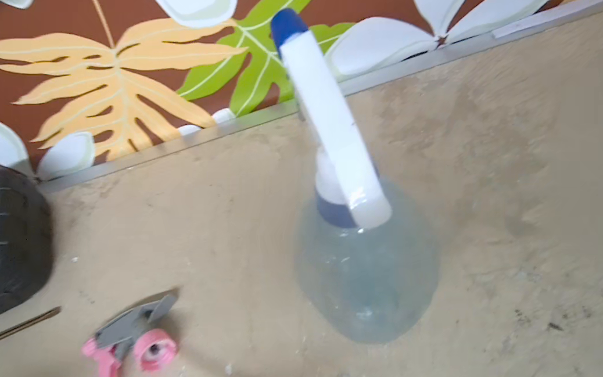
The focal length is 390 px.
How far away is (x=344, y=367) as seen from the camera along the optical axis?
27.7 centimetres

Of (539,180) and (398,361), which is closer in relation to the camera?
(398,361)

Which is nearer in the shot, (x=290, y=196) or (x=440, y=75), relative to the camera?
(x=290, y=196)

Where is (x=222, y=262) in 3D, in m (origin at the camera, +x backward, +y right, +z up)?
(-0.341, -0.072, -0.062)

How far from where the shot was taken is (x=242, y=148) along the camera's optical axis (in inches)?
16.02

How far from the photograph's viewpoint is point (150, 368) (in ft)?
0.960

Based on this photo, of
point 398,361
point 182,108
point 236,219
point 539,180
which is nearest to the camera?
point 398,361

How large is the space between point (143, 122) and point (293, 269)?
253 mm

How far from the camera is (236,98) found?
0.443 meters

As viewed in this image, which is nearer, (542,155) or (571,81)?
(542,155)

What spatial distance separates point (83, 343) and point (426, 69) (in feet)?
1.322

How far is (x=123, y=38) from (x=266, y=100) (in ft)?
0.530

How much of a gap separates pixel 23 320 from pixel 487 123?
467 mm

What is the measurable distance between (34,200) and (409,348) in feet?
1.293

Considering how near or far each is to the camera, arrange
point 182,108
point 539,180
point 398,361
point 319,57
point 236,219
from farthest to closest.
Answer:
point 182,108, point 236,219, point 539,180, point 398,361, point 319,57

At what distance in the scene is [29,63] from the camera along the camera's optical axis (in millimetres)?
361

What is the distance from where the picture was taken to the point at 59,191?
43.9 centimetres

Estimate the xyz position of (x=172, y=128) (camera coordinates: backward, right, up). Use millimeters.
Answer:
(-455, -154, 66)

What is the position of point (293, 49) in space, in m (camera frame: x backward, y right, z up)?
(-0.166, -0.005, 0.052)

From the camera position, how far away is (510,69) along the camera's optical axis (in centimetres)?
38.3

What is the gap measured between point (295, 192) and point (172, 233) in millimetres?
126

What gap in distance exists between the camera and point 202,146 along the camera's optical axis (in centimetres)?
42.2

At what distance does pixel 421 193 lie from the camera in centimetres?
33.7
